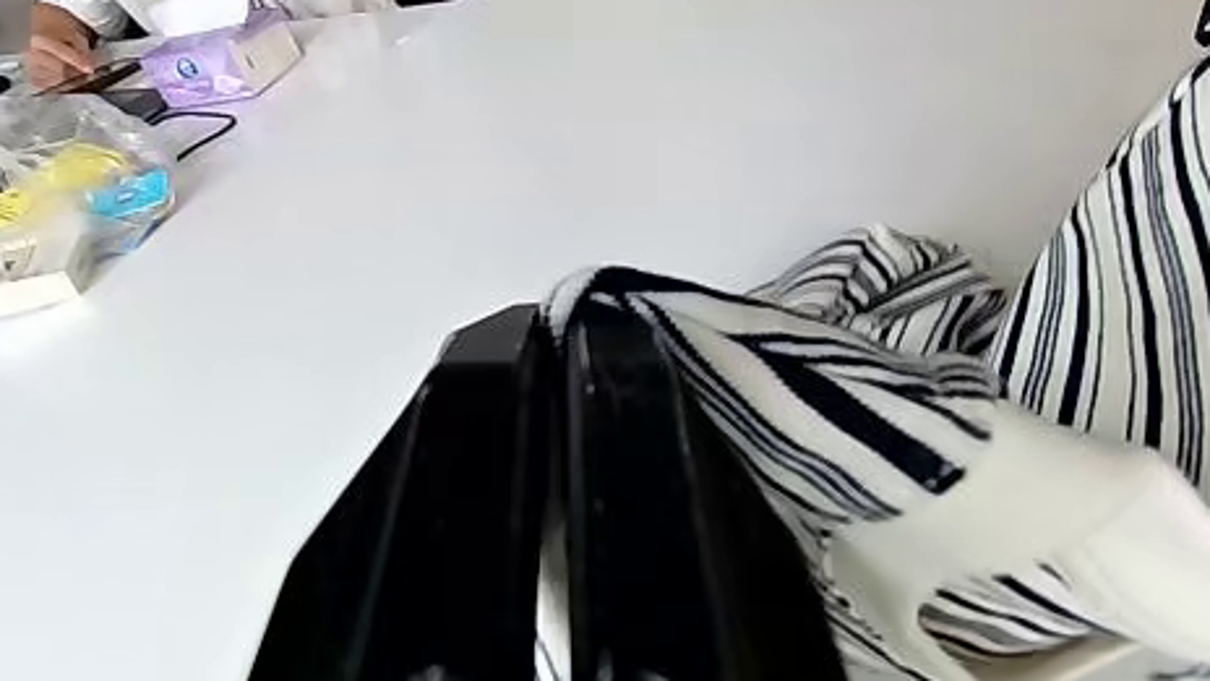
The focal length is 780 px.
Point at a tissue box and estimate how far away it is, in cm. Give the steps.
Location: (228, 63)
Endpoints: (154, 85), (296, 41)
Span in the image = sqrt((296 - 154)^2 + (85 - 41)^2) = 149 px
Actual span: about 15.7 cm
Depth = focal length * actual span / span in the image = 780 * 15.7 / 149 = 82.2 cm
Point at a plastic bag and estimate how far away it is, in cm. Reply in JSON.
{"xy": [9, 189], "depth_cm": 59.4}
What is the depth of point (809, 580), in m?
0.06
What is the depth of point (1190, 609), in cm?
10.2
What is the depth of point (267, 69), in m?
0.84
